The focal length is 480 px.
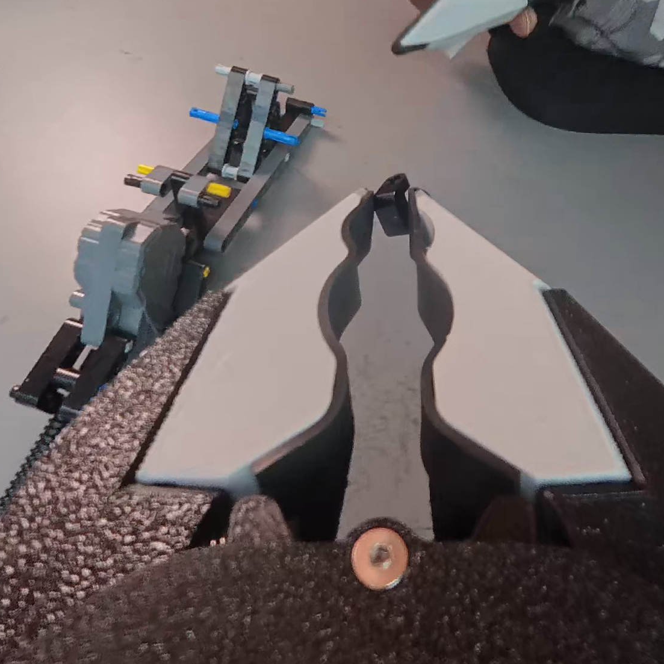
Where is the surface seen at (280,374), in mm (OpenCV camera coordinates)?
(-7, 6, 82)

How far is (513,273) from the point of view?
0.096 meters

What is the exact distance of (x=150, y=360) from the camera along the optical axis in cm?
8.7

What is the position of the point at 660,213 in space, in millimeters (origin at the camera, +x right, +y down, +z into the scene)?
(197, -71, 258)

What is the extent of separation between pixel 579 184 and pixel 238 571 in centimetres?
28.7

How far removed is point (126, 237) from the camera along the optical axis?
0.571ft

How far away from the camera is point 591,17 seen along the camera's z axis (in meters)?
0.262

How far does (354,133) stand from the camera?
28.1 cm

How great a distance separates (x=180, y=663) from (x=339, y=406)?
34 millimetres

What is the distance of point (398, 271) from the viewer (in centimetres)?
23.6

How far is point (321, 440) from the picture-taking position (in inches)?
2.89

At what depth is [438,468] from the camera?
81mm

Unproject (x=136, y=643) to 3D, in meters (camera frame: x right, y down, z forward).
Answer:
(-0.017, 0.028, 0.054)

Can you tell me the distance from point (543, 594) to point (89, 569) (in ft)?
0.162

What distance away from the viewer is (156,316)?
0.647ft
